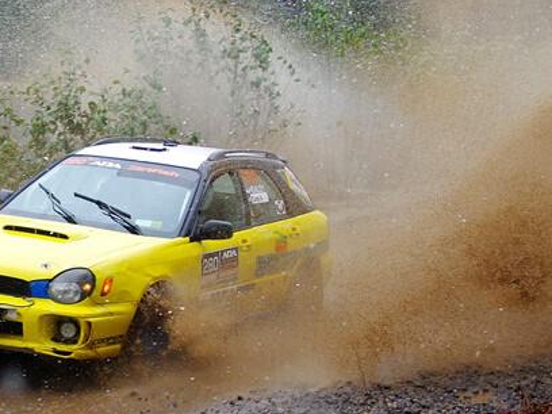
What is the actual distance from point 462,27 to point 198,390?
1847 centimetres

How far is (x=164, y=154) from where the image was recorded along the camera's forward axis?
9.10 metres

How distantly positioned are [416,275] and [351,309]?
1.27m

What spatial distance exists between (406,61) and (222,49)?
5677mm

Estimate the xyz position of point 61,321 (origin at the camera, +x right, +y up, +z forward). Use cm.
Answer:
(-156, -83, 722)

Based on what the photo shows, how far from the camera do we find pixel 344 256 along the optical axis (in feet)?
44.4

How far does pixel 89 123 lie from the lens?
12.9m

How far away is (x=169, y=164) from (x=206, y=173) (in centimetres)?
34

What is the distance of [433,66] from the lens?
21000 mm

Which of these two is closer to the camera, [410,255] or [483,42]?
[410,255]

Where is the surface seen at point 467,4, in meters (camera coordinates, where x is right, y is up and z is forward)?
(5.49, 5.85, 29.62)

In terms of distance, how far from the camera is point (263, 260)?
30.0 feet

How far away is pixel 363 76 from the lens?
67.2 feet

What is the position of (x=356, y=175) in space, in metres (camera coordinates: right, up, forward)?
(1.57, 0.63, 20.08)

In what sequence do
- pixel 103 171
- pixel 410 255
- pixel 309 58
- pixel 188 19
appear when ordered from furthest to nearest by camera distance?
1. pixel 309 58
2. pixel 188 19
3. pixel 410 255
4. pixel 103 171

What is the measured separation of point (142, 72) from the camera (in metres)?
16.8

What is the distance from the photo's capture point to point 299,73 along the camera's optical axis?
20554mm

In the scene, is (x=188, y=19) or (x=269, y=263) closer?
(x=269, y=263)

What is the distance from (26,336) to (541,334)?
512 centimetres

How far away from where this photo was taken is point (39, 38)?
113 ft

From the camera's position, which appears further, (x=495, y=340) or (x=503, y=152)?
(x=503, y=152)

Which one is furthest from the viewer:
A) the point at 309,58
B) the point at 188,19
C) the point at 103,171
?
the point at 309,58

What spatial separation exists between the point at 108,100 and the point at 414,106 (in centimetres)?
893
